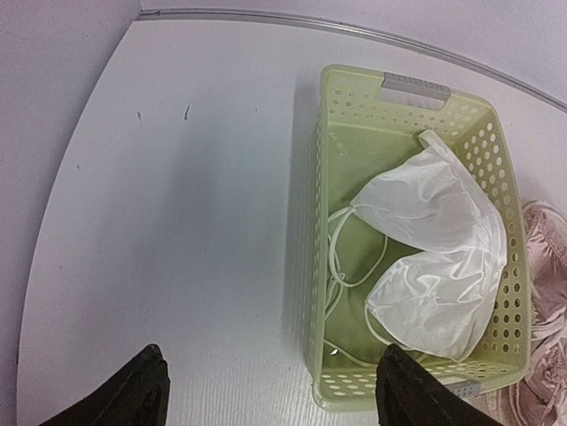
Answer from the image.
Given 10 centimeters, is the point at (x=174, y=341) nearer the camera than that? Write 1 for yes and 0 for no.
0
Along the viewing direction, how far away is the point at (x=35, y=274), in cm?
about 26.2 centimeters
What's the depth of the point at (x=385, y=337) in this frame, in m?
about 0.264 meters
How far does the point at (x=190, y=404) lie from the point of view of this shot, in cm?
about 23.7 centimeters
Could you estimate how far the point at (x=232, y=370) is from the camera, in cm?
about 25.0 centimeters
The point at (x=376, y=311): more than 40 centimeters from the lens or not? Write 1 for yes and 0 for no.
0
